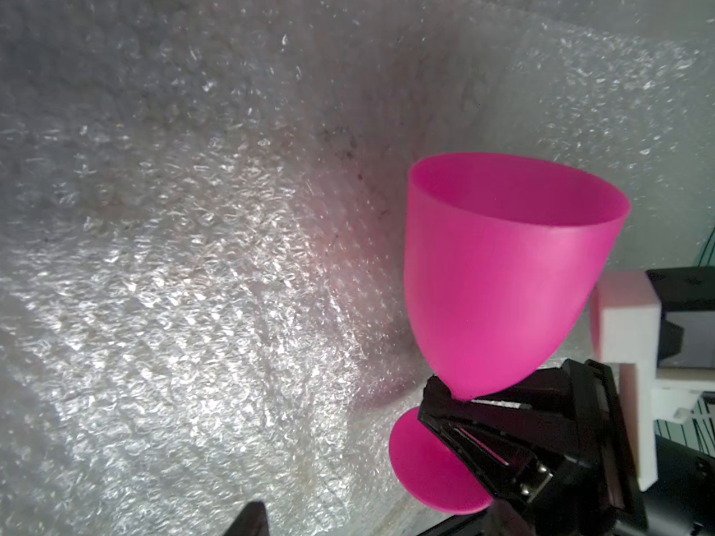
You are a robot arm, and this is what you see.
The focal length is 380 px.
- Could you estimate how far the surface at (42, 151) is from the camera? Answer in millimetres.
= 133
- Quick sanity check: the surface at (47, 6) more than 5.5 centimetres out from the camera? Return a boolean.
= True
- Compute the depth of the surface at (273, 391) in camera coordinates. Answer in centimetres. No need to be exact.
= 20
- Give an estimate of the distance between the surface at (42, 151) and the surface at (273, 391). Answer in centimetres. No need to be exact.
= 13
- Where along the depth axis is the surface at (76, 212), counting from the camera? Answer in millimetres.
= 141
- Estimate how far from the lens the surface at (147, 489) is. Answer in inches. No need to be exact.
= 7
